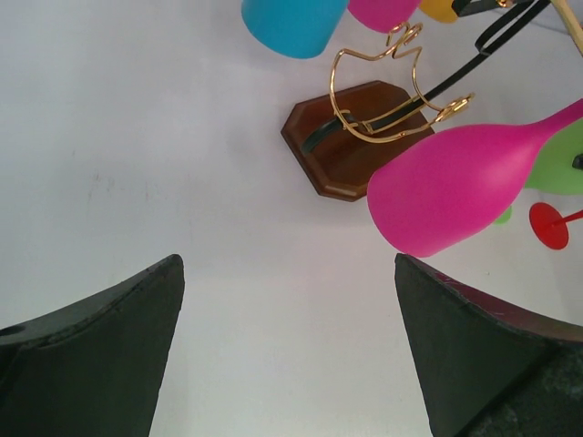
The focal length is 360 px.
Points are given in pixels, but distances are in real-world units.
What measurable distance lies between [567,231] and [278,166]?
1.512ft

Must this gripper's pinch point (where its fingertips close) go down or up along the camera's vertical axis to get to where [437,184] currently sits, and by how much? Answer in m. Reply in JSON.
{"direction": "up", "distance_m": 0.041}

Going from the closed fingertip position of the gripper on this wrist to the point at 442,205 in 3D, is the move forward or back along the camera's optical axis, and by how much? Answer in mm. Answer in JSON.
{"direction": "forward", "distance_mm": 81}

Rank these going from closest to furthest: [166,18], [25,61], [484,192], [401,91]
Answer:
1. [484,192]
2. [25,61]
3. [166,18]
4. [401,91]

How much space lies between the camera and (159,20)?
0.42 meters

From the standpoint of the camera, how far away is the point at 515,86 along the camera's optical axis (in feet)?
2.06

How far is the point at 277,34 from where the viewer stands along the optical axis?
0.28m

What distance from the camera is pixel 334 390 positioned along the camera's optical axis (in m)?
0.33

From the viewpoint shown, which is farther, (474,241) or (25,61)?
(474,241)

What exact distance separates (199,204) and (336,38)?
0.33 m

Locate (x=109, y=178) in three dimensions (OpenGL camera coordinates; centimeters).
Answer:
(-17.4, 3.8, -33.3)

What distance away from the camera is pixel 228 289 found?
0.33 meters

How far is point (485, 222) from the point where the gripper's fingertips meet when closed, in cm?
15.3

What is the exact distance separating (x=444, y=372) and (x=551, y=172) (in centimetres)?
42.0

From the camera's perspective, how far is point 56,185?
1.033ft

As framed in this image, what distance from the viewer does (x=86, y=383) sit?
7.8 cm

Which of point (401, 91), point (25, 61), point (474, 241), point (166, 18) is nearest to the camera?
point (25, 61)

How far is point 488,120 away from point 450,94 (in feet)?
0.25

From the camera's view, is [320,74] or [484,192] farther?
[320,74]

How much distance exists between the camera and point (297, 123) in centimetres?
41.4

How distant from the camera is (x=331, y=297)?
14.39 inches

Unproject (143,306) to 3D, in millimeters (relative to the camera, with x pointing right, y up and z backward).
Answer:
(-46, -27, -108)

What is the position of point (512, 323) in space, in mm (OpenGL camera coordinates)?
(48, -23, -77)

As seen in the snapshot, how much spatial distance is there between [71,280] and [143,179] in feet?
0.36

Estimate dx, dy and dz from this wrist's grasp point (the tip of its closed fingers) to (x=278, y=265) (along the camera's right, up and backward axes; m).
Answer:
(-0.014, -0.028, -0.210)

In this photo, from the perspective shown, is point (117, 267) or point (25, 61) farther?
point (25, 61)
